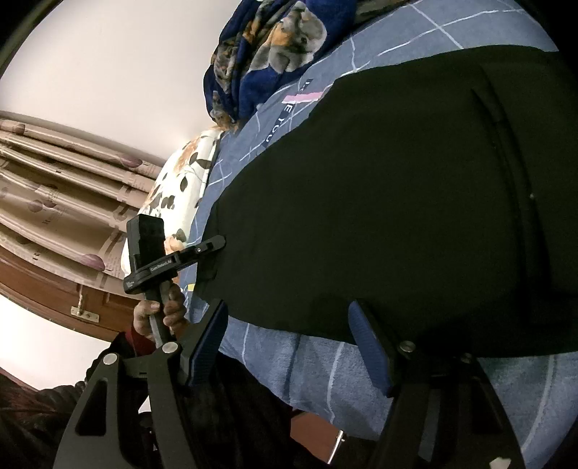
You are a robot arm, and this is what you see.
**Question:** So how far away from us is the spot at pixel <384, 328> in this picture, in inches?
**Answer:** 3.3in

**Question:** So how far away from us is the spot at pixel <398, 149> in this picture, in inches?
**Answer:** 4.6in

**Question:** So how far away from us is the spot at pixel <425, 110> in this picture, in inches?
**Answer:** 4.1in

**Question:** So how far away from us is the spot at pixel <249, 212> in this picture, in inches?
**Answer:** 9.9in

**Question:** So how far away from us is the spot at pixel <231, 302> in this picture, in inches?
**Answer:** 9.4in

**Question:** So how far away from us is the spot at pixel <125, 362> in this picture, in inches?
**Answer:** 2.5in

